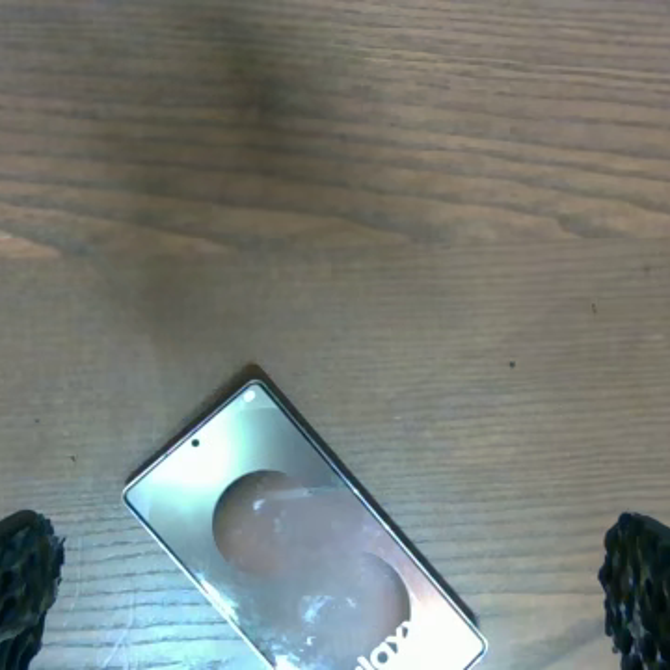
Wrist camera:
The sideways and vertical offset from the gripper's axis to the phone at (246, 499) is 3.8 centimetres to the left and 10.5 centimetres down.
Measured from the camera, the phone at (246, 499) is 25.9 centimetres away.
